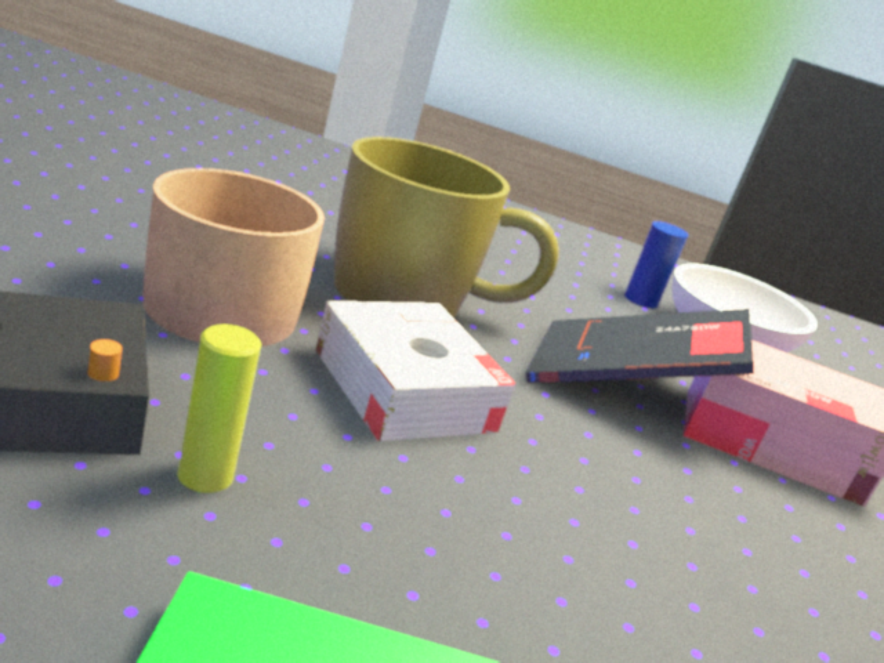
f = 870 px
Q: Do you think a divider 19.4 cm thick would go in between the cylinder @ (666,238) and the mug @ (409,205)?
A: no
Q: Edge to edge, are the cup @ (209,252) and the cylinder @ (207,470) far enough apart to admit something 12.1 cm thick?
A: no
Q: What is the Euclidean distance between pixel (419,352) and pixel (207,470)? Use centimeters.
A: 12.5 cm
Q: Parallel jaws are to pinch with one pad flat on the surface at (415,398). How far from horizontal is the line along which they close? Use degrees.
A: 0 degrees
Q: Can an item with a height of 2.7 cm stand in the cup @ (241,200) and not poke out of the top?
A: yes
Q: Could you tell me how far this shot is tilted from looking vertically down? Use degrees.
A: 65 degrees
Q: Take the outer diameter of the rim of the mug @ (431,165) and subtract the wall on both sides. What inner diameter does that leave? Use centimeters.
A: 7.7 cm
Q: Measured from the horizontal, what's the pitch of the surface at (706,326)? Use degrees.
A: 26 degrees
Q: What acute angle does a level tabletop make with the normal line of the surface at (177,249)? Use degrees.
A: 1 degree
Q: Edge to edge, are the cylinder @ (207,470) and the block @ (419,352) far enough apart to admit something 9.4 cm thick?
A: no
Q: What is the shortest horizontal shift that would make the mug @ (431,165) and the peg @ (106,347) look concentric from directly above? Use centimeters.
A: 20.7 cm
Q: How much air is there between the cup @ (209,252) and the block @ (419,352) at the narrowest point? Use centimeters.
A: 1.3 cm
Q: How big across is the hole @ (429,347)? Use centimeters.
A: 1.8 cm
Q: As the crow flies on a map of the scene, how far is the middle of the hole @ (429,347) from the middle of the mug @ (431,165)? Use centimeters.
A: 10.7 cm
